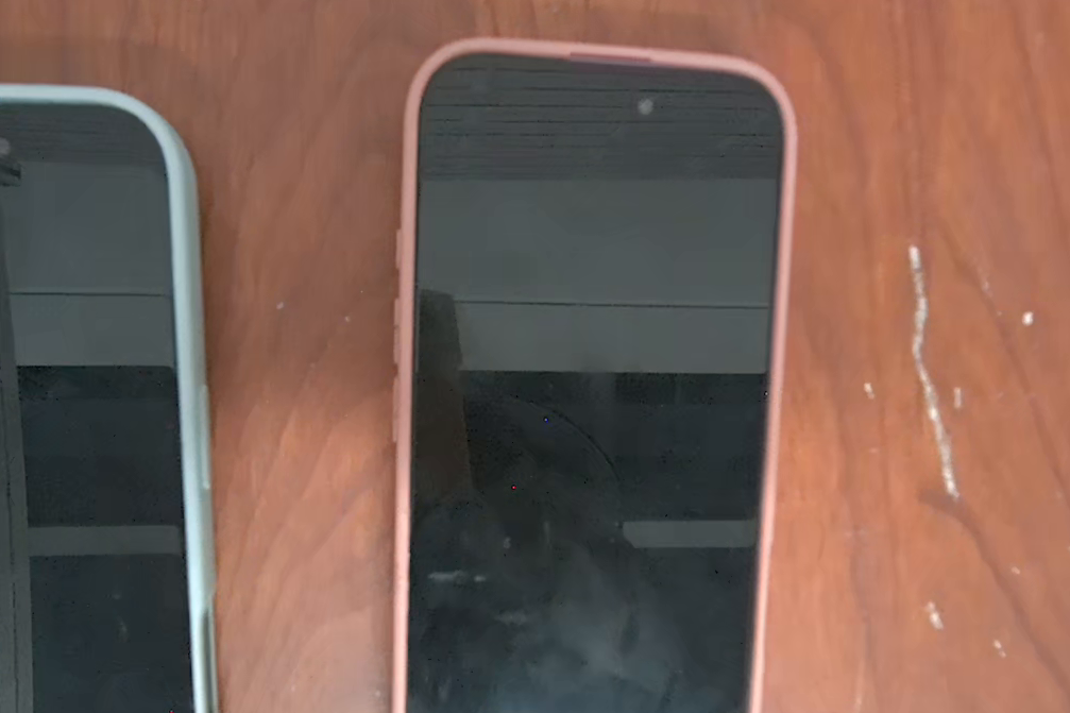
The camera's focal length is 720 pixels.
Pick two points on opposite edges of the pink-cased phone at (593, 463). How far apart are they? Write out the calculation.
Actual size ≈ 8.0 cm
Edge pixels: (394, 451), (776, 474)
Size in the image = sqrt((776 - 394)^2 + (474 - 451)^2) = 383 px
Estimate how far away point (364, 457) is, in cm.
14.6
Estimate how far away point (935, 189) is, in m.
0.156
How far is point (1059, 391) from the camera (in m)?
0.163
